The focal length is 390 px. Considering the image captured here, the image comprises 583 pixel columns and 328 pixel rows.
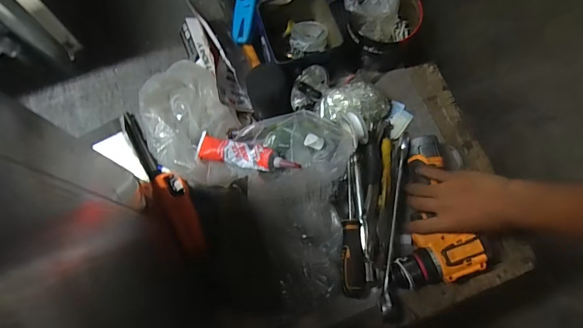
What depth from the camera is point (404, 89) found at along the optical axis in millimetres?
676

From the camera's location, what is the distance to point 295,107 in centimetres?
63.5

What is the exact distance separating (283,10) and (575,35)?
155.9 centimetres

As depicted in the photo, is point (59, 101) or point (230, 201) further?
point (59, 101)

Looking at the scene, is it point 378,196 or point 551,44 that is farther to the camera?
point 551,44

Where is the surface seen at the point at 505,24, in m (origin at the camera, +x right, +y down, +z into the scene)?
(0.966, -0.631, 1.740)

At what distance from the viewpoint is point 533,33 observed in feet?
5.511

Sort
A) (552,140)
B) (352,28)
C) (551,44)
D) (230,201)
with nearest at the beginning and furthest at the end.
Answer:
(230,201) → (352,28) → (552,140) → (551,44)

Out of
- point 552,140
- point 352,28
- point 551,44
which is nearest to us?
point 352,28

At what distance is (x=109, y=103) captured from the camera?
0.679 m

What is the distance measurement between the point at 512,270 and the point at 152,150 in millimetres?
586

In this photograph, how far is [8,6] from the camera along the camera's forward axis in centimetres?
54.9

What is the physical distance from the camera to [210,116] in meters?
0.619

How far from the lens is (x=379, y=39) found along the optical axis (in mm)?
638

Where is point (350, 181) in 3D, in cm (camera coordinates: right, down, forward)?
(9.3, 2.8, 60.5)

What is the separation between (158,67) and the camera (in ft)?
2.261

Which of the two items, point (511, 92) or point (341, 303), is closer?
point (341, 303)

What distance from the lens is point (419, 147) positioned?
23.00 inches

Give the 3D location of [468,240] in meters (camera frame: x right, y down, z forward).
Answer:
(0.250, 0.107, 0.543)

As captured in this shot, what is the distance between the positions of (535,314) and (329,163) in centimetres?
127.4

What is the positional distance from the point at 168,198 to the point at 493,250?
505 millimetres

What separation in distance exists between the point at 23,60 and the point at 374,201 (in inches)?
25.64

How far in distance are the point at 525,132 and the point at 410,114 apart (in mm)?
1145
